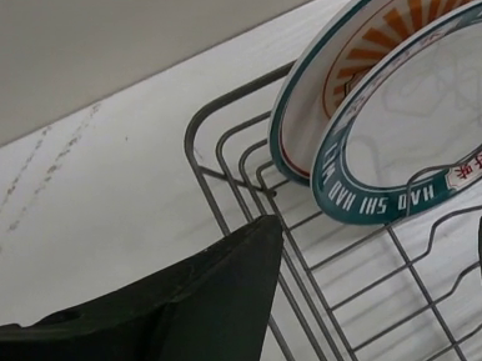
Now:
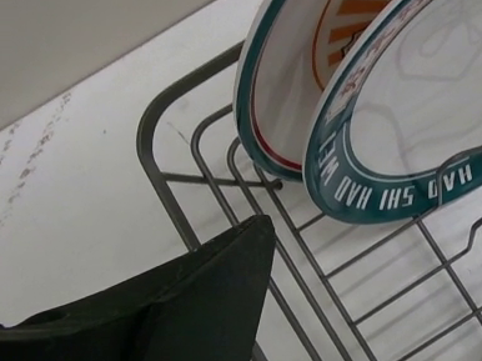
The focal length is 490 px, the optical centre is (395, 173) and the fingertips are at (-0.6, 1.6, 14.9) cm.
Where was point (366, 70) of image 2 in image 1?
[365, 99]
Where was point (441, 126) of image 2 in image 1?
[412, 150]
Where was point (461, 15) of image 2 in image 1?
[432, 68]
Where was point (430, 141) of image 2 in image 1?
[403, 162]
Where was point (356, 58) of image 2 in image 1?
[362, 88]
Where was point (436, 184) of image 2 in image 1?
[405, 198]
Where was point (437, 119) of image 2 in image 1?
[410, 144]
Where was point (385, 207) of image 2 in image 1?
[364, 212]
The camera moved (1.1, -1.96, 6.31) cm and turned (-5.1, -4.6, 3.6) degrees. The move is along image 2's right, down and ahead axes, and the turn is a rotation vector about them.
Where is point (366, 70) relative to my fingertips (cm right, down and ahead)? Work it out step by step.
Match in image 1: (365, 99)
Lens distortion: small
With the camera's turn undone = (365, 99) rotated by (5.1, 4.6, -3.6) degrees = (398, 55)
Disparity in x = 398 - 366 = 32 px
Pixels from centre = 398 - 395 = 3 px
Depth = (focal length * move right - pixels from centre * move ahead) / disparity = (490 * 1.1 - 3 * 6.31) / 32 = (539 - 18.93) / 32 = 520.07 / 32 = 16.3 cm
Right of the camera = (x - centre x) * depth / focal length = (366 - 395) * 16.3 / 490 = -1.0 cm
Down from the camera = (y - centre y) * depth / focal length = (70 - 173) * 16.3 / 490 = -3.4 cm
Offset = (right, down, depth) - fingertips = (-1.0, -3.4, 16.3) - (-0.6, 1.6, 14.9) = (-0.4, -5.0, 1.4) cm
Between the fingers? no
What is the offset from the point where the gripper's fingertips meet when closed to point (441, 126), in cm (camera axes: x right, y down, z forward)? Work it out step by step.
Match in image 1: (412, 150)
Lens distortion: small
With the camera's turn undone = (412, 150) rotated by (5.1, 4.6, -3.6) degrees = (449, 103)
Disparity in y = 103 - 126 = -23 px
Pixels from centre = 103 - 173 = -70 px
Depth = (focal length * move down - pixels from centre * move ahead) / disparity = (490 * (-1.96) - (-70) * 6.31) / (-23) = (-960.4 - (-441.7)) / (-23) = -518.7 / (-23) = 22.6 cm
Right of the camera = (x - centre x) * depth / focal length = (441 - 395) * 22.6 / 490 = 2.1 cm
Down from the camera = (y - centre y) * depth / focal length = (126 - 173) * 22.6 / 490 = -2.2 cm
Offset = (right, down, depth) - fingertips = (2.1, -2.2, 22.6) - (-0.6, 1.6, 14.9) = (2.7, -3.8, 7.7) cm
Between the fingers? no
